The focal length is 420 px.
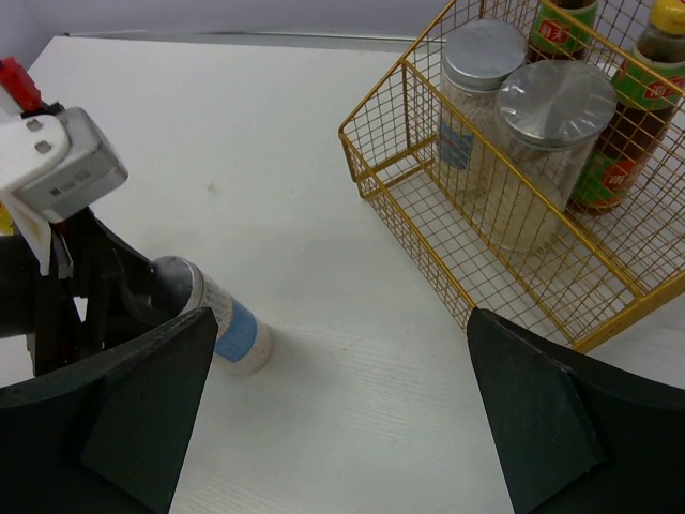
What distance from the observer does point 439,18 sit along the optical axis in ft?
1.081

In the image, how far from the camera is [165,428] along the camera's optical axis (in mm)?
110

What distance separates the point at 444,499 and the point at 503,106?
300 millimetres

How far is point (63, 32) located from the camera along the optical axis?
0.806 meters

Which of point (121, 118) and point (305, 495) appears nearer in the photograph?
point (305, 495)

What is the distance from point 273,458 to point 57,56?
789 millimetres

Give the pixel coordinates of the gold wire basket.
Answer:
[448,226]

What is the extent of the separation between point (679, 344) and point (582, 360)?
1.153 feet

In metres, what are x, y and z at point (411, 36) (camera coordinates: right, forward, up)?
(0.102, 0.585, 0.305)

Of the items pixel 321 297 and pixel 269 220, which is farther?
pixel 269 220

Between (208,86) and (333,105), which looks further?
(208,86)

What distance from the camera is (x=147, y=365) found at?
10.0 cm

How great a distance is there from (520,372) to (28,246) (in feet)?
0.798

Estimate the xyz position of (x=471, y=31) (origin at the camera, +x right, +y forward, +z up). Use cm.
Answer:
(9.5, 29.9, 16.0)

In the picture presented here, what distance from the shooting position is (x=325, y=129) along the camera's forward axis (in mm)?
536

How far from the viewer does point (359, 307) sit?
42.3cm

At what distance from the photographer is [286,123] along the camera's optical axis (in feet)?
1.818

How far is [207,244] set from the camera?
1.625ft
